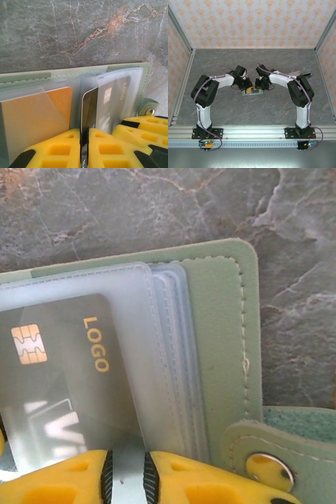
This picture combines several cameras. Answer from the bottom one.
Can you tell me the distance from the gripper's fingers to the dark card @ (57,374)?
34 mm
